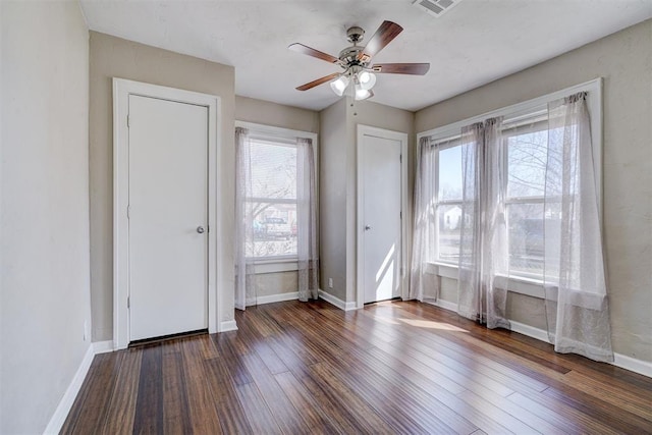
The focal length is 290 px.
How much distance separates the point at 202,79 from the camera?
2.83m

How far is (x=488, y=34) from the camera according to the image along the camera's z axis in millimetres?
2359

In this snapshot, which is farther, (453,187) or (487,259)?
(453,187)

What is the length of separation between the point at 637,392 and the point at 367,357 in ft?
5.85

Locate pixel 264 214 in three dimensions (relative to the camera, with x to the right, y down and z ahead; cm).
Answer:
(-81, -4, 385)

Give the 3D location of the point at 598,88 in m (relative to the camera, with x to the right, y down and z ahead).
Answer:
(2.22, -1.05, 2.40)

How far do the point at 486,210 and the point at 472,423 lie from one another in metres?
2.14

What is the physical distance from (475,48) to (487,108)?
901 millimetres

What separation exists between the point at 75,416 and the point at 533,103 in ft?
14.0

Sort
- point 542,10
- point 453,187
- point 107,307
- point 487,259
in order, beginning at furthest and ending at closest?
1. point 453,187
2. point 487,259
3. point 107,307
4. point 542,10

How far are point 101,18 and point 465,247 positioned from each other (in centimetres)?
396

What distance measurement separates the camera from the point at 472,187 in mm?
3309

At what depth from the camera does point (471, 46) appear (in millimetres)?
2535

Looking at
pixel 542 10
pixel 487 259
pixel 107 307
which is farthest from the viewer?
pixel 487 259

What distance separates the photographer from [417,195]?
4.01 metres

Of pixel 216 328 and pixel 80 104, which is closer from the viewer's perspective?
pixel 80 104

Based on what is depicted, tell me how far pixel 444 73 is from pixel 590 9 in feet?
3.86

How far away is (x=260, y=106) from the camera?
150 inches

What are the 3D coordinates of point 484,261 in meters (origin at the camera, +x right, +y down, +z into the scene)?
(1.70, 0.47, 3.16)

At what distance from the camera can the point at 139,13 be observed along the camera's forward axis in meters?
2.18

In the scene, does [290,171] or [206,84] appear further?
[290,171]

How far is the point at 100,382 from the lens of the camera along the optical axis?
203cm

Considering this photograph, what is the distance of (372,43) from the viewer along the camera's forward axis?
1959 millimetres
